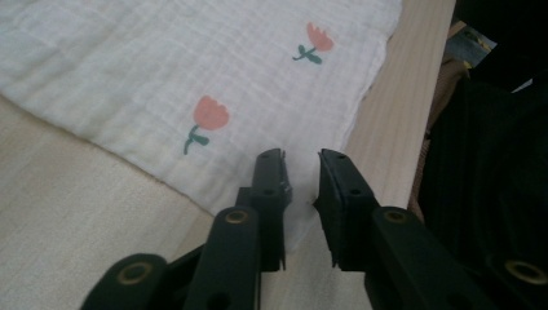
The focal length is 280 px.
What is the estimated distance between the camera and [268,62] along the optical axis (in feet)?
0.448

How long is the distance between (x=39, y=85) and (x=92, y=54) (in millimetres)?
22

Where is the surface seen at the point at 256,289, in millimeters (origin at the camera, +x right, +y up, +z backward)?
(-3, -24, -50)

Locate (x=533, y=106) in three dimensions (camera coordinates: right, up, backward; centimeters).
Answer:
(20.9, 3.9, -22.4)

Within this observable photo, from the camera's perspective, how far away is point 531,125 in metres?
0.214

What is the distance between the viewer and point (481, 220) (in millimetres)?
193

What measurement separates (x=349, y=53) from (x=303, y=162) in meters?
0.082

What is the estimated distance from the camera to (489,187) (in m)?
0.201

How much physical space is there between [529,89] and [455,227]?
0.151m

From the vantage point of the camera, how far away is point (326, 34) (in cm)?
15.5

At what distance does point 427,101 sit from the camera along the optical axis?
161 mm

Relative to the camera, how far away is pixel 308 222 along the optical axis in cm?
10.7

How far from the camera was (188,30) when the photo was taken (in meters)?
0.129

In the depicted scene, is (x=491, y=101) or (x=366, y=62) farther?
(x=491, y=101)

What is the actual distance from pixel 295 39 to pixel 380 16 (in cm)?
6.8

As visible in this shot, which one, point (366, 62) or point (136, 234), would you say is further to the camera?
point (366, 62)

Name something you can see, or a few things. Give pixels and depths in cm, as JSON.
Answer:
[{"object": "cloth", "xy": [129, 63], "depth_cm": 11.5}]

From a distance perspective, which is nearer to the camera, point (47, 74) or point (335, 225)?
point (335, 225)
